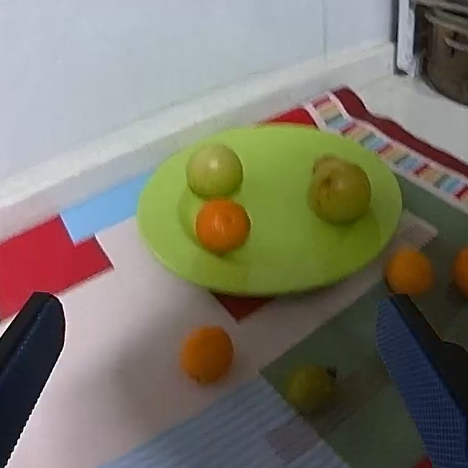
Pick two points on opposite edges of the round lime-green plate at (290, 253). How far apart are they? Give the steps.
True size ≈ 21.7 cm
Edges: (138, 226), (399, 193)
Size in the image = √((399 - 138)² + (226 - 193)²) = 263 px
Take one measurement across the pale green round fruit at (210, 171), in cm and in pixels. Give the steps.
True size ≈ 4.9 cm
Edges: (186, 171), (243, 171)
Size in the image = 243 - 186 = 57 px
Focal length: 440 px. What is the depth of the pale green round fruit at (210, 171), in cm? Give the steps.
Distance = focal length × true size / size in the image = 440 × 4.9 / 57 = 37.8 cm
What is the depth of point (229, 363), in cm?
24.6
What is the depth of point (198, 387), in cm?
24.8
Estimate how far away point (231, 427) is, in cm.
22.4
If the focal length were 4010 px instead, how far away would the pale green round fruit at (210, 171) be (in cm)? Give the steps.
Distance = focal length × true size / size in the image = 4010 × 4.9 / 57 = 344.7 cm
